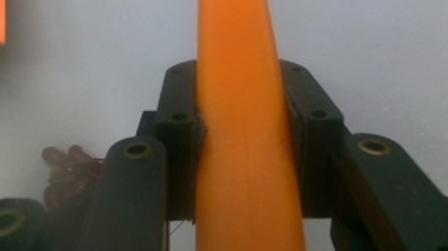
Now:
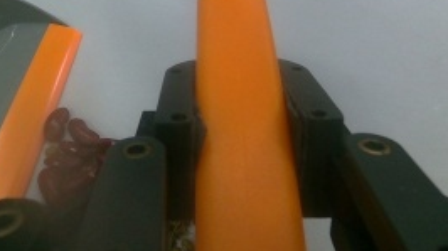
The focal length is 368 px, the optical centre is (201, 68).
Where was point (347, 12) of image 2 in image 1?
[310, 31]
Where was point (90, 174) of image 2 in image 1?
[82, 188]
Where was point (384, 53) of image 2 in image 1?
[341, 64]
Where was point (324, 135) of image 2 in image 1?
on the gripper
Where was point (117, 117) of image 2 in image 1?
[107, 141]
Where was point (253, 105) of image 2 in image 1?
moved
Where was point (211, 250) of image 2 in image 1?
on the gripper
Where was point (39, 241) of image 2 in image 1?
on the gripper
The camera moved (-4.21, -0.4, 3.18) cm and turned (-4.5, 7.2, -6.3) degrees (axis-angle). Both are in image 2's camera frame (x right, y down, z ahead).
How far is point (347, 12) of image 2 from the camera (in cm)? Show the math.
In image 1: (310, 31)
Lens distortion: small
Corrected for the turn = (310, 31) rotated by (4.5, -7.2, 6.3) degrees = (267, 13)
Shift in x = 267 - 347 = -80 px
Pixels from centre = 267 - 201 = 66 px
Depth = (focal length · move right - pixels from centre · move ahead) / shift = (368 · (-4.21) - 66 · 3.18) / (-80) = (-1549.28 - 209.88) / (-80) = -1759.16 / (-80) = 22.0 cm
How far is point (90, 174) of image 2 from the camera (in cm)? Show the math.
In image 1: (82, 188)
Lens distortion: small
Corrected for the turn = (82, 188) rotated by (4.5, -7.2, 6.3) degrees = (20, 145)
Shift in x = 20 - 90 = -70 px
Pixels from centre = 20 - 201 = -181 px
Depth = (focal length · move right - pixels from centre · move ahead) / shift = (368 · (-4.21) - (-181) · 3.18) / (-70) = (-1549.28 - (-575.58)) / (-70) = -973.7 / (-70) = 13.9 cm
